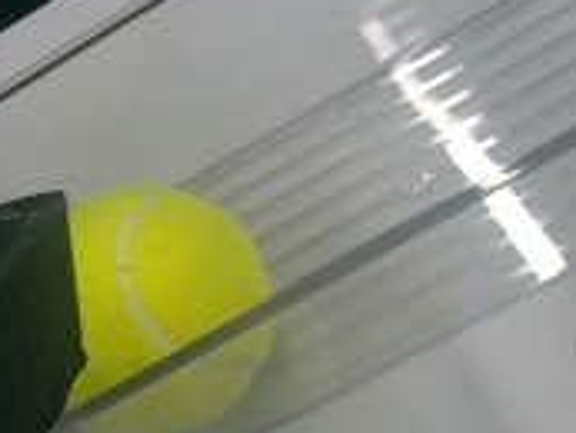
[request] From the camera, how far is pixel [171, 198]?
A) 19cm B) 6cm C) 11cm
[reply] A
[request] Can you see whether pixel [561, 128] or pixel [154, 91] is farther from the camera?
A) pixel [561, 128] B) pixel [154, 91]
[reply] B
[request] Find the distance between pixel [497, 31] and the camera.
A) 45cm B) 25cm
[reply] B
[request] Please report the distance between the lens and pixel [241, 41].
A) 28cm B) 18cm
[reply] A
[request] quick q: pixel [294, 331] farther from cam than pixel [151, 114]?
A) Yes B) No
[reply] B
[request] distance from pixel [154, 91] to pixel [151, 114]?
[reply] 1cm
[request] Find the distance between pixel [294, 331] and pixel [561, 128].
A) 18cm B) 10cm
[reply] B
